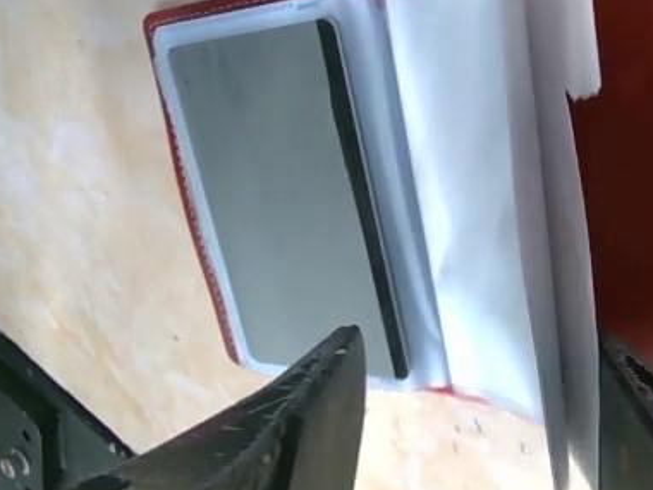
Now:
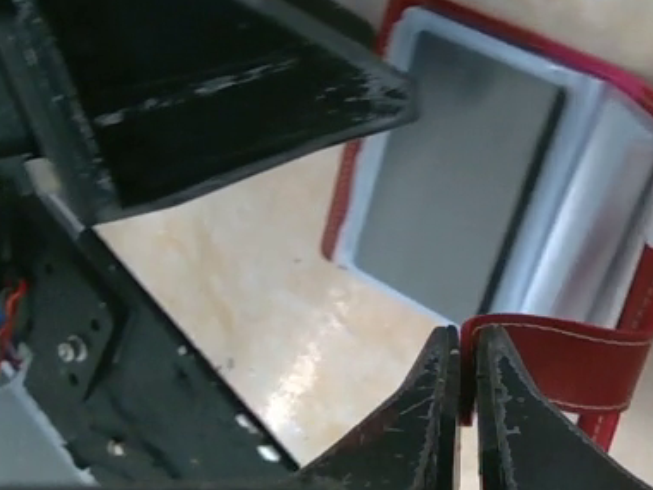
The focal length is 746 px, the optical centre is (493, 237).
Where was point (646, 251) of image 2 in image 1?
moved
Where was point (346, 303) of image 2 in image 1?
[234, 378]
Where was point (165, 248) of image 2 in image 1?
[65, 342]
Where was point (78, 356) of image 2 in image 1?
[22, 470]
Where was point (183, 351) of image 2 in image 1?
[113, 448]
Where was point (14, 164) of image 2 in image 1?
moved
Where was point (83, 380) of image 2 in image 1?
out of view
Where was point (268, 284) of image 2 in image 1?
[160, 367]
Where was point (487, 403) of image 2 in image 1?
on the gripper
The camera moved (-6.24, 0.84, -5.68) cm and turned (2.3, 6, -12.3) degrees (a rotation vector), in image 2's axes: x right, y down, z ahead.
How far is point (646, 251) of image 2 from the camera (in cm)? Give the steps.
Match in image 1: it moved, so can't triangulate
Depth ≈ 21.8 cm
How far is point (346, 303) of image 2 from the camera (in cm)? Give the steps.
Match in image 1: (234, 378)
Lens distortion: small
With the camera's turn undone = (234, 378) rotated by (-2.3, -6, 12.3) degrees = (112, 346)
Disparity in x = 112 − 346 = -234 px
Pixels from centre = 112 − 493 = -381 px
Depth = (focal length × move right − pixels from centre × move ahead) ÷ disparity = (746 × (-6.24) − (-381) × (-5.68)) ÷ (-234) = (-4655.04 − 2164.08) ÷ (-234) = -6819.12 ÷ (-234) = 29.1 cm
